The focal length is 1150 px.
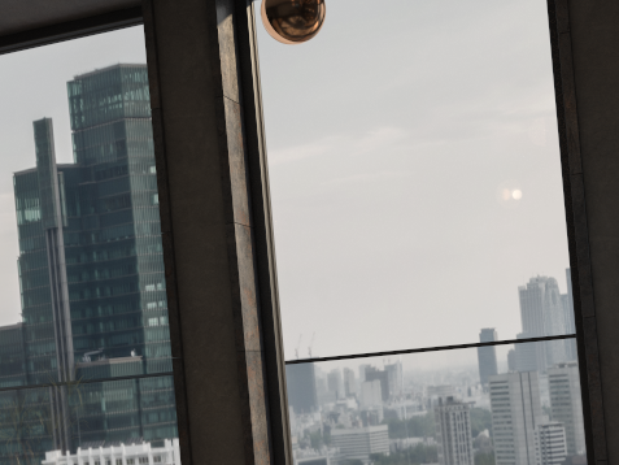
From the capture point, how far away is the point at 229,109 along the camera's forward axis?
217 inches

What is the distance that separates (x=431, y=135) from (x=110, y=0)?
1756mm

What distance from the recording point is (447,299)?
535 cm

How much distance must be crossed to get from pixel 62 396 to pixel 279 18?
3.19 meters

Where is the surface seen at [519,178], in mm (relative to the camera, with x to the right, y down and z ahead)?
(948, -236, 5302)

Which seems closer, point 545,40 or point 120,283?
point 545,40

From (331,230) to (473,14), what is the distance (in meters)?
1.17

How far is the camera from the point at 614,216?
4.89 meters

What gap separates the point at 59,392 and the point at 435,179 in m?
2.25

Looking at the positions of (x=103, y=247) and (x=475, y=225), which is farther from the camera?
(x=103, y=247)

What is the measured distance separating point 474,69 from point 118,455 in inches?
102

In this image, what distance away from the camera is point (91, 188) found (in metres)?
5.99

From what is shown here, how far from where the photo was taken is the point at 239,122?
18.5 feet

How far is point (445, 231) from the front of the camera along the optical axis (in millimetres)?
5381

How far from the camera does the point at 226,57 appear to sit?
557cm

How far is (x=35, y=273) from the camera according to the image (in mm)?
6058

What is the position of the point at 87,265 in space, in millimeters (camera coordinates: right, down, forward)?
(-1158, 172, 5964)

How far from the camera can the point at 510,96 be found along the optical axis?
5351mm

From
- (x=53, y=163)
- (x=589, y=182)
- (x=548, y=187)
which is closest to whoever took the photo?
(x=589, y=182)

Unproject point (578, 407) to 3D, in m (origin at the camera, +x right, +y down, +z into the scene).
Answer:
(1.20, 0.78, 5.11)

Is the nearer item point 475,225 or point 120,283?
point 475,225

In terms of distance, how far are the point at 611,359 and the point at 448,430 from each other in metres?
0.86

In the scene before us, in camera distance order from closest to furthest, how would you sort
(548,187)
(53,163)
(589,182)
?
(589,182) → (548,187) → (53,163)
